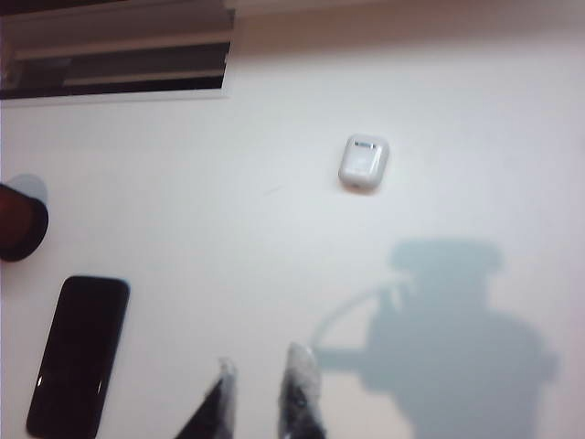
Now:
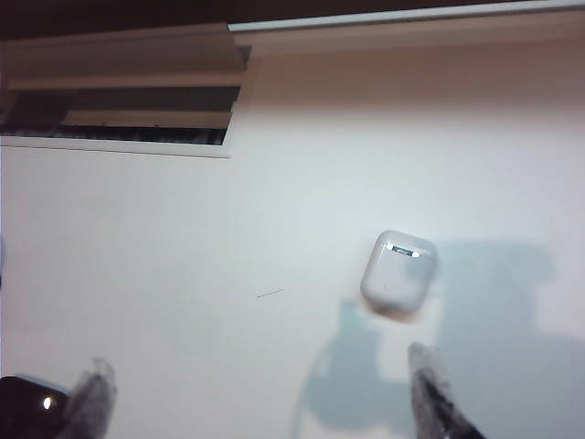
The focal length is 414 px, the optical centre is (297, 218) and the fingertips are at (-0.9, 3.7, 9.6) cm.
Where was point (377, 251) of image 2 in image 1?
[348, 147]
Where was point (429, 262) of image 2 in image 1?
[383, 151]
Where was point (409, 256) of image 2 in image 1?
[370, 147]
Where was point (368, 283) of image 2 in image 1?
[344, 169]
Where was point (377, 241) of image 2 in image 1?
[347, 142]
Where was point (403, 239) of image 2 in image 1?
[365, 138]
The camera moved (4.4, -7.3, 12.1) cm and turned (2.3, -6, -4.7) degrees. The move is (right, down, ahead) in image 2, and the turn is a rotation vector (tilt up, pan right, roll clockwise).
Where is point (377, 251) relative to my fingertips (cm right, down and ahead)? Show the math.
Same point in image 1: (348, 147)
Lens distortion: small
Corrected for the turn = (348, 147) rotated by (-2.3, 6, 4.7) degrees = (397, 169)
Shift in y = 169 − 251 = -82 px
Pixels from centre = 169 − 218 = -49 px
Depth = (focal length × move down − pixels from centre × move ahead) ÷ shift = (414 × (-7.3) − (-49) × 12.1) ÷ (-82) = (-3022.2 − (-592.9)) ÷ (-82) = -2429.3 ÷ (-82) = 29.6 cm
Right of the camera = (x − centre x) × depth ÷ focal length = (377 − 297) × 29.6 ÷ 414 = 5.7 cm
Down from the camera = (y − centre y) × depth ÷ focal length = (251 − 218) × 29.6 ÷ 414 = 2.4 cm
From the fingertips = (right, down, depth) − fingertips = (5.7, 2.4, 29.6) − (-0.9, 3.7, 9.6) = (6.6, -1.3, 20.0) cm
Between the fingers? no
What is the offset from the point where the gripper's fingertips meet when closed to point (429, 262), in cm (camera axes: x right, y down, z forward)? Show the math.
Same point in image 1: (383, 151)
Lens distortion: small
Corrected for the turn = (383, 151) rotated by (-2.3, 6, 4.7) degrees = (433, 176)
Shift in y = 176 − 262 = -86 px
Pixels from centre = 176 − 218 = -42 px
Depth = (focal length × move down − pixels from centre × move ahead) ÷ shift = (414 × (-7.3) − (-42) × 12.1) ÷ (-86) = (-3022.2 − (-508.2)) ÷ (-86) = -2514 ÷ (-86) = 29.2 cm
Right of the camera = (x − centre x) × depth ÷ focal length = (429 − 297) × 29.2 ÷ 414 = 9.3 cm
Down from the camera = (y − centre y) × depth ÷ focal length = (262 − 218) × 29.2 ÷ 414 = 3.1 cm
From the fingertips = (right, down, depth) − fingertips = (9.3, 3.1, 29.2) − (-0.9, 3.7, 9.6) = (10.2, -0.6, 19.6) cm
Between the fingers? no
